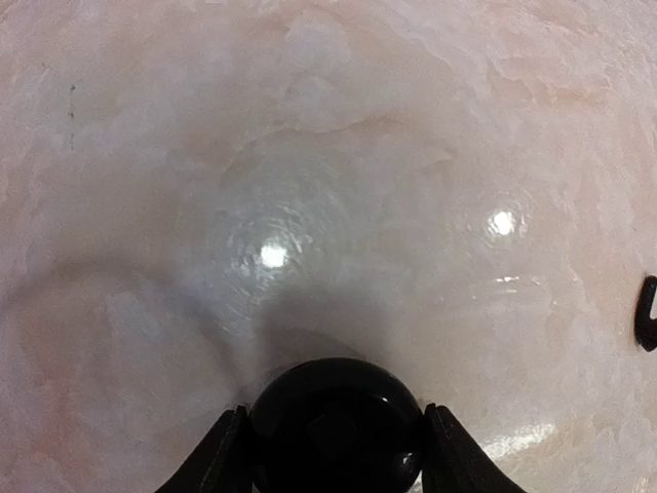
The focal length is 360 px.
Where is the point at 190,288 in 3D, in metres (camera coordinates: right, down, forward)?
(-0.041, 0.012, 0.102)

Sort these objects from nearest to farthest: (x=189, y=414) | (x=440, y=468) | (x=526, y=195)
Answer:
(x=440, y=468)
(x=189, y=414)
(x=526, y=195)

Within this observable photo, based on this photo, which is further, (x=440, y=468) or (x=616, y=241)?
(x=616, y=241)

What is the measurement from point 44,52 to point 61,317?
0.383 feet

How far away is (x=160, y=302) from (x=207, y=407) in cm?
3.4

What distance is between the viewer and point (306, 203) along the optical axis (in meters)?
0.109

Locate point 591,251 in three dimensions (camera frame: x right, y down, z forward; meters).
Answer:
(0.103, 0.002, 0.117)

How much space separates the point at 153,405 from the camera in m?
0.095

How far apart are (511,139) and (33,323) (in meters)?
0.185

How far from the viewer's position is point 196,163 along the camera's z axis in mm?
108

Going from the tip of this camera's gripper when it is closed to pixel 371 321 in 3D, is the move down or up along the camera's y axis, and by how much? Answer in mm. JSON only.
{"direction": "up", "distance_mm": 29}

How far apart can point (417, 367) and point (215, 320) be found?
0.062 metres

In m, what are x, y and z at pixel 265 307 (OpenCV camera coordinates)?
(-0.019, 0.017, 0.103)

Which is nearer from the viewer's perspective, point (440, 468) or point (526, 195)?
point (440, 468)

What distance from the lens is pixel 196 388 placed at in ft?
0.320

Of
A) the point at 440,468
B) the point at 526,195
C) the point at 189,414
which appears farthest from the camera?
the point at 526,195

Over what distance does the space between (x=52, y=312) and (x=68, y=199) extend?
39 mm

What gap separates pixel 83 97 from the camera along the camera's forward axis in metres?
0.108

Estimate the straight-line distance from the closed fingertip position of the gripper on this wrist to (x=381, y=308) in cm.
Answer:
3.7

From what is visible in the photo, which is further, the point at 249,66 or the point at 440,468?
the point at 249,66

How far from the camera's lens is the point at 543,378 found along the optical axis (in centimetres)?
10.8

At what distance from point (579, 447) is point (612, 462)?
0.029 m

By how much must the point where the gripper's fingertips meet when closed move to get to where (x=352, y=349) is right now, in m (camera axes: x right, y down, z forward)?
(0.005, -0.021, 0.010)

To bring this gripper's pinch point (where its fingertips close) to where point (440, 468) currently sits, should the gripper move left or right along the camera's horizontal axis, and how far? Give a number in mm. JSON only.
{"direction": "right", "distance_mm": 26}

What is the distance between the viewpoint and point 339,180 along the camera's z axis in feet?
0.365

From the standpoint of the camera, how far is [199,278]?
0.103 m

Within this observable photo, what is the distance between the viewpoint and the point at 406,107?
11.8cm
